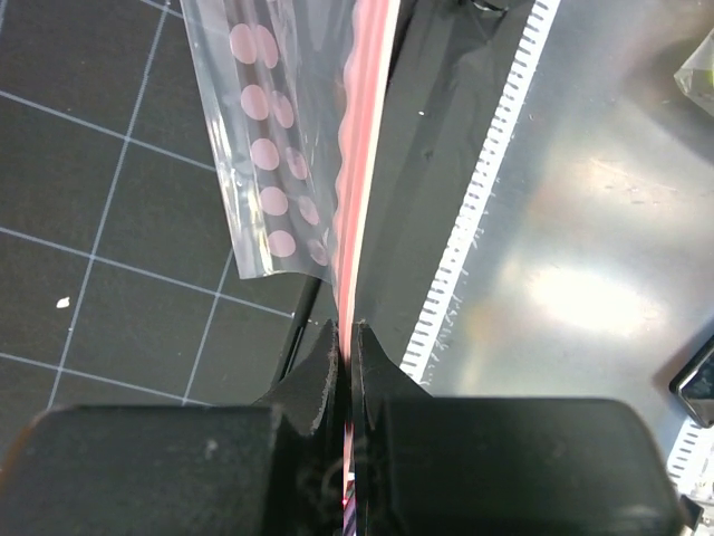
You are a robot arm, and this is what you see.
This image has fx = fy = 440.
What distance separates the spot at (431, 496) from the camera (cm)? No need to be exact.
~3 cm

What distance separates the spot at (148, 124) from the camera (cm)? No need to be exact.
~36 cm

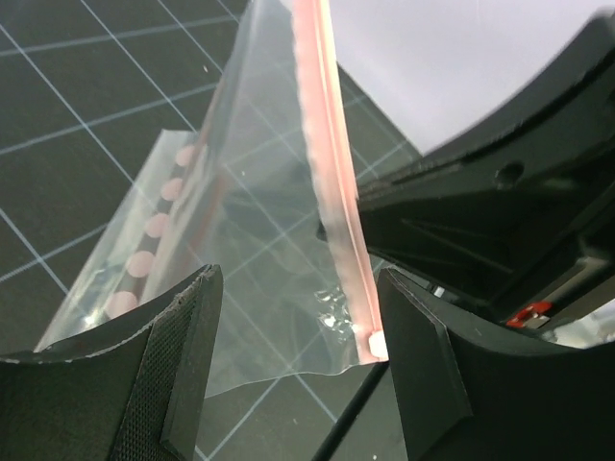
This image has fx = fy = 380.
What distance separates the spot at (464, 323) from the camera (cm)? No need to be exact.
~9 cm

What distance separates the spot at (142, 333) from the camera (cm)? No need to be exact.
~8 cm

